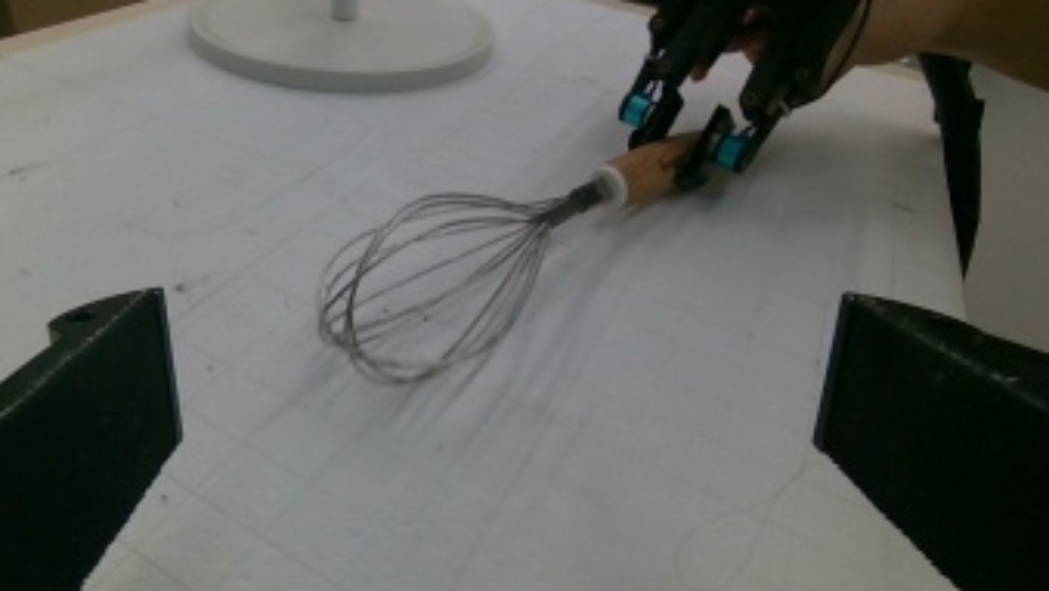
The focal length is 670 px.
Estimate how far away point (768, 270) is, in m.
0.285
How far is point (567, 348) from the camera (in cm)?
23.5
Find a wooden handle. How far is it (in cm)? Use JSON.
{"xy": [635, 177], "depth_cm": 30.0}
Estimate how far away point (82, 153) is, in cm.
31.4
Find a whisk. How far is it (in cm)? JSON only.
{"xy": [428, 283], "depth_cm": 25.7}
